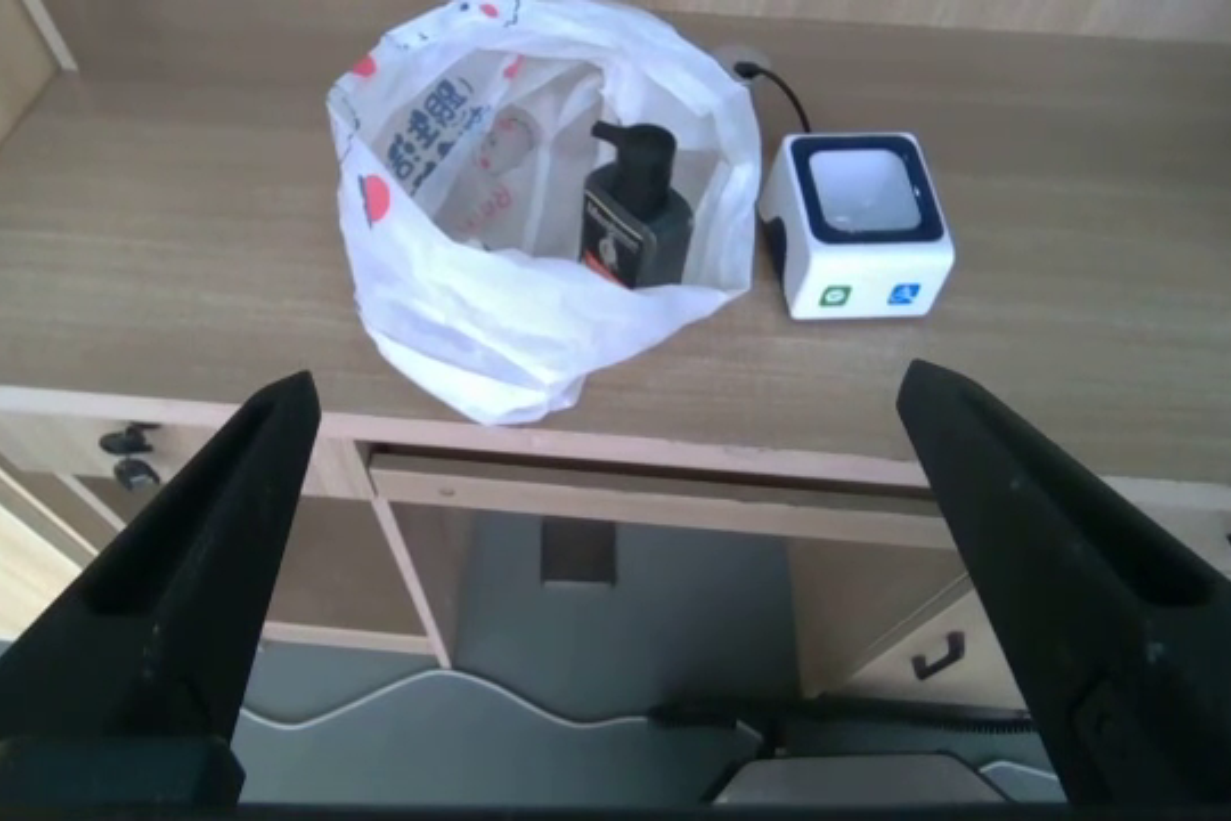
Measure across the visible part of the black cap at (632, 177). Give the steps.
Physical size: about 4.3 cm
Edges: (631, 210), (635, 126)
Apparent size = sqrt((635 - 631)^2 + (210 - 126)^2) = 84 px
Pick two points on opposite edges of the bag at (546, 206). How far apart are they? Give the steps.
Physical size: about 26.4 cm
Edges: (340, 226), (758, 186)
Apparent size = sqrt((758 - 340)^2 + (226 - 186)^2) = 420 px
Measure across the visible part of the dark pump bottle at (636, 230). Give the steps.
Physical size: about 8.6 cm
Edges: (634, 286), (642, 127)
Apparent size = sqrt((642 - 634)^2 + (286 - 127)^2) = 159 px
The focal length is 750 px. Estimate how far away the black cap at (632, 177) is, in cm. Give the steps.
Distance from the camera = focal length * physical size / apparent size = 750 * 4.3 / 84 = 38.4 cm
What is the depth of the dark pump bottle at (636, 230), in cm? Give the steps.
Distance from the camera = focal length * physical size / apparent size = 750 * 8.6 / 159 = 40.6 cm
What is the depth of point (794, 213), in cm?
47.8
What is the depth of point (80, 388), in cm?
45.1
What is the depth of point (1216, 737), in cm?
6.8
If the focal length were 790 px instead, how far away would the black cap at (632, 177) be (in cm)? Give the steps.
Distance from the camera = focal length * physical size / apparent size = 790 * 4.3 / 84 = 40.4 cm
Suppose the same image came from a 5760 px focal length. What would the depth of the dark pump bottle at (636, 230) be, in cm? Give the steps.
Distance from the camera = focal length * physical size / apparent size = 5760 * 8.6 / 159 = 311.5 cm
